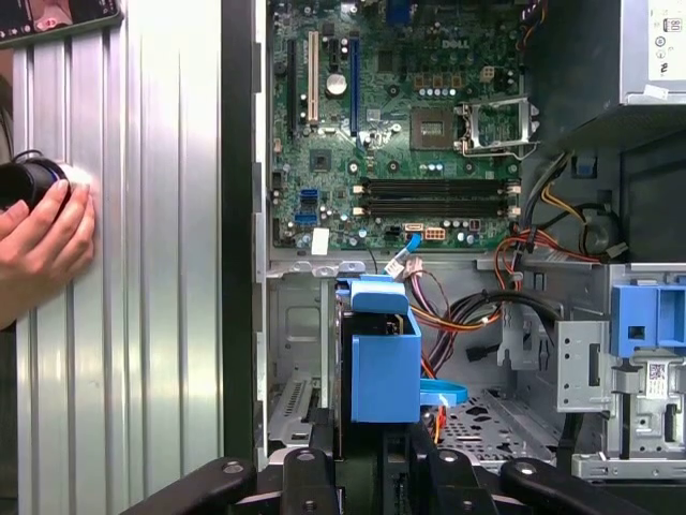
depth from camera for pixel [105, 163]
44.0 cm.
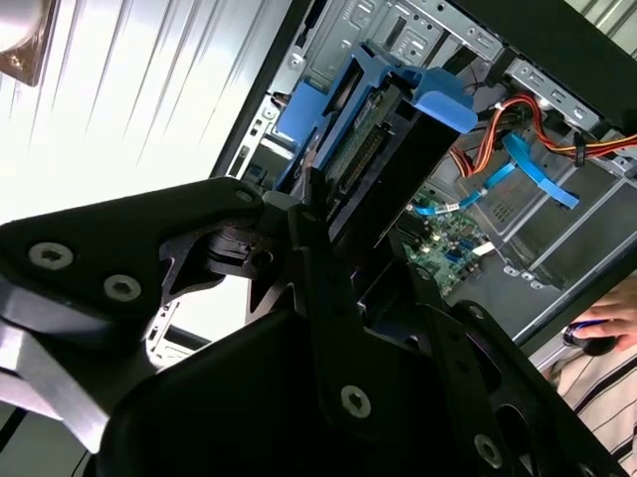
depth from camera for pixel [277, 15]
39.4 cm.
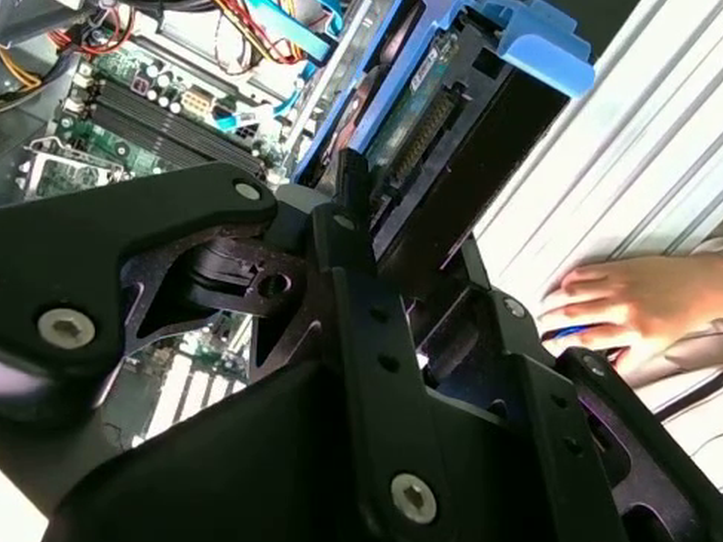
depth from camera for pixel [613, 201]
50.1 cm.
